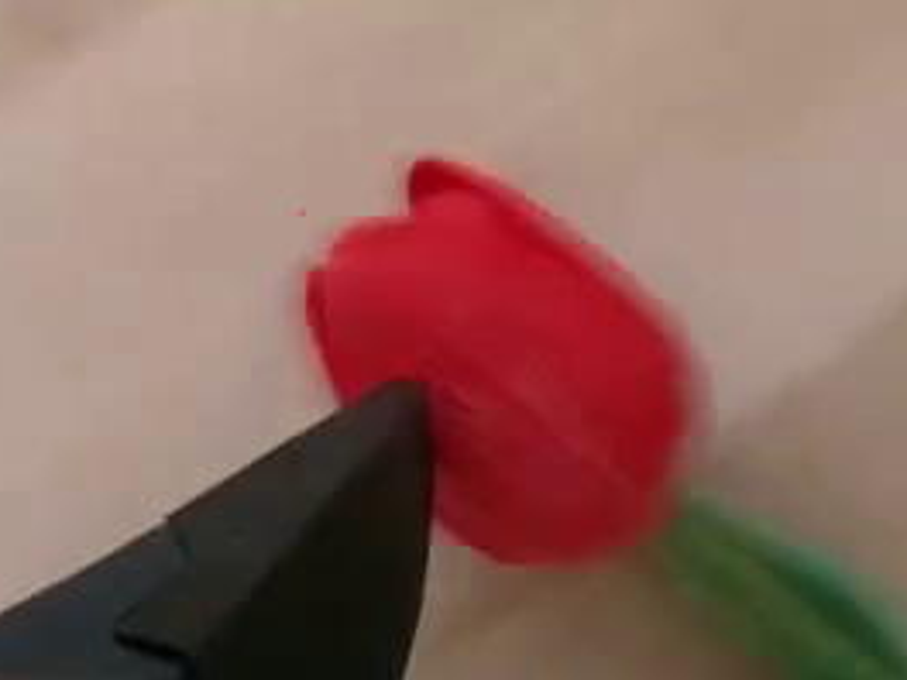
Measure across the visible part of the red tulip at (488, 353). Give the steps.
Physical size: about 4.7 cm
Endpoints: (358, 223), (659, 525)
Apparent size = sqrt((659 - 358)^2 + (525 - 223)^2) = 426 px
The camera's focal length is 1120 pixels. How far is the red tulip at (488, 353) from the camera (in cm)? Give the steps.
Depth = focal length * physical size / apparent size = 1120 * 4.7 / 426 = 12.4 cm
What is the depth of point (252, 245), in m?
0.15
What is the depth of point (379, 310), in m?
0.12
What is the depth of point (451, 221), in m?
0.12
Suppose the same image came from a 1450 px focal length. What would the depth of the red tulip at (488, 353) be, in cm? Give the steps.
Depth = focal length * physical size / apparent size = 1450 * 4.7 / 426 = 16.0 cm
